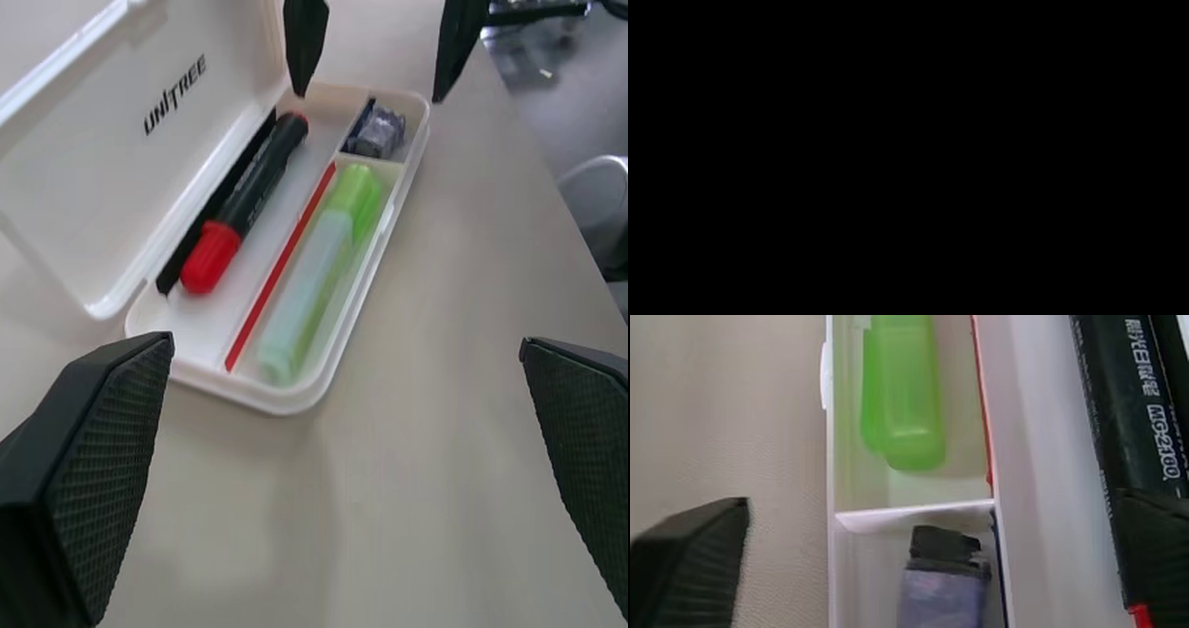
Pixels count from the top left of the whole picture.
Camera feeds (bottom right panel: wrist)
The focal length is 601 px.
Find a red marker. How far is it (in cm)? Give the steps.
Pixel: (1113, 370)
Edges: (1087, 401), (1168, 386)
Span in pixels = √((1168 - 1087)² + (401 - 386)²) = 82 px
Real span ≈ 1.9 cm
Depth = focal length × real span / span in pixels = 601 × 1.9 / 82 = 13.9 cm
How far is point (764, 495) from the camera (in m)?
0.166
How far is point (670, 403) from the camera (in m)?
0.181
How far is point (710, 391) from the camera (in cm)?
18.1
